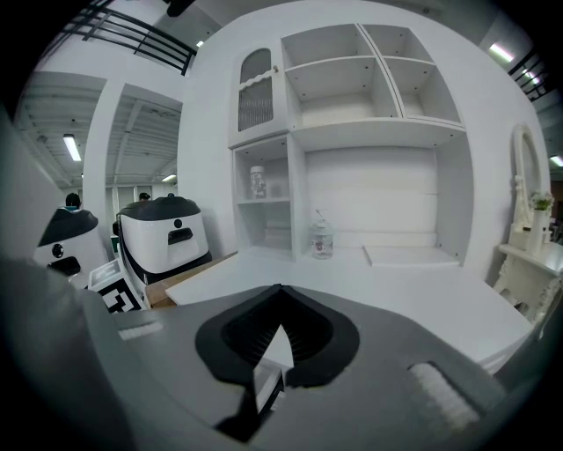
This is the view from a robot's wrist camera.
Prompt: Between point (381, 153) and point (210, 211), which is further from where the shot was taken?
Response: Point (210, 211).

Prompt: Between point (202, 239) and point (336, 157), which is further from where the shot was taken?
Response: Point (202, 239).

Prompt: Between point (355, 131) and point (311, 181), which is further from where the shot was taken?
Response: Point (311, 181).

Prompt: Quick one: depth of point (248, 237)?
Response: 66.0 centimetres.

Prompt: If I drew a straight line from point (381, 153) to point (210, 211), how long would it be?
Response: 119.6 centimetres.

